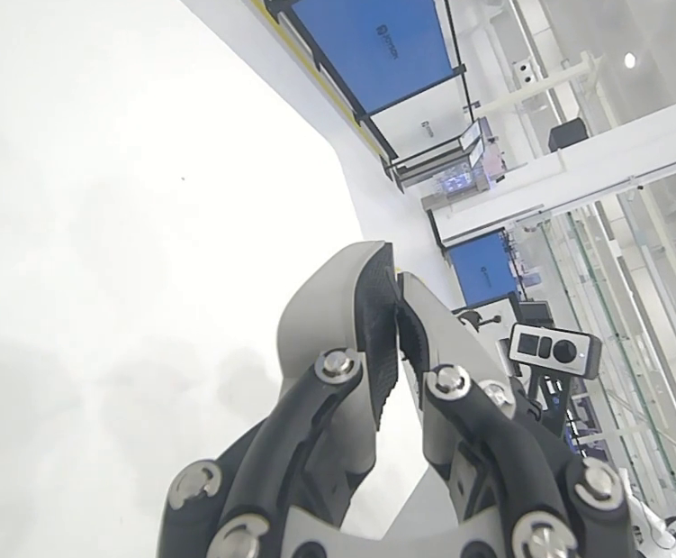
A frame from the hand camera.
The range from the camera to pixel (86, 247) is 25.5 centimeters.
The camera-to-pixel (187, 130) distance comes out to 37.3 centimeters.
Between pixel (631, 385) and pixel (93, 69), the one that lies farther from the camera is pixel (631, 385).
